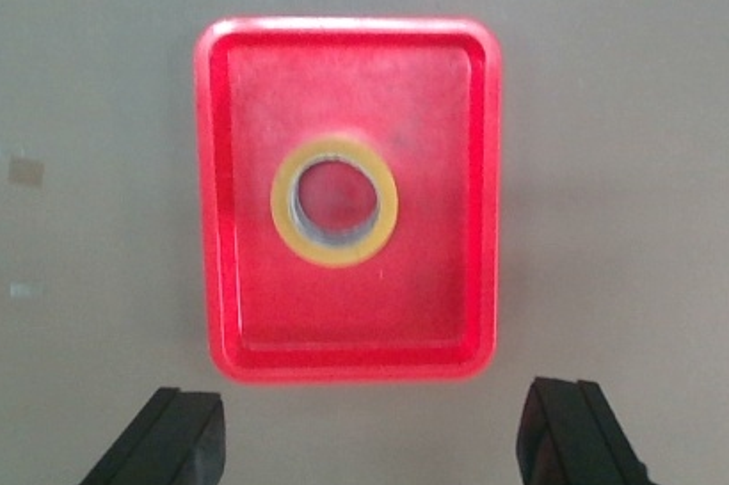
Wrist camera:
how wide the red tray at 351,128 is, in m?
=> Something like 0.264 m.
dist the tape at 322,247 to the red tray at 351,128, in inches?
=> Best guess: 4.4 in.
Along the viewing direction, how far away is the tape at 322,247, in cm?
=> Approximately 60.6 cm.
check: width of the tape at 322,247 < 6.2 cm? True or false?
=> false
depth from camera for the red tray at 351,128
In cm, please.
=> The red tray at 351,128 sits about 63.2 cm away.
